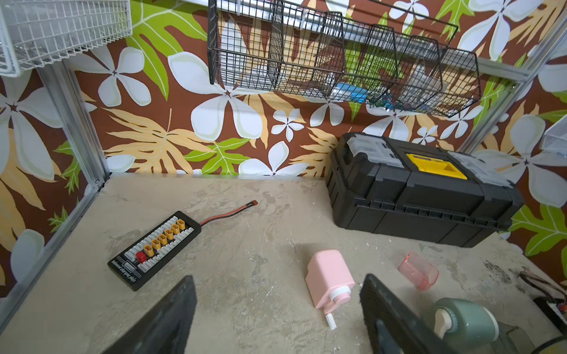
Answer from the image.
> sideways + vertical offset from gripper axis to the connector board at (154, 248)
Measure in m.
The gripper should go 0.237 m left and 0.194 m down.
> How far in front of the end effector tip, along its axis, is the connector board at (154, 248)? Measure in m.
That'd be 0.209 m.
